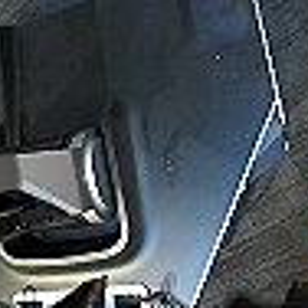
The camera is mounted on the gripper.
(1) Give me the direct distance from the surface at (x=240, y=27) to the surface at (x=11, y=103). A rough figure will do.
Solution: 0.39 m
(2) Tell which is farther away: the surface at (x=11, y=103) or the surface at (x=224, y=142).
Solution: the surface at (x=11, y=103)
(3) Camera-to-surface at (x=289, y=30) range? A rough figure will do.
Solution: 0.64 m
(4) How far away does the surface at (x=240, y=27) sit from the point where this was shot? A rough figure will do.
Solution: 0.40 m
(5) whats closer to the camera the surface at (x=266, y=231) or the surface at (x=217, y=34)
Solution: the surface at (x=217, y=34)
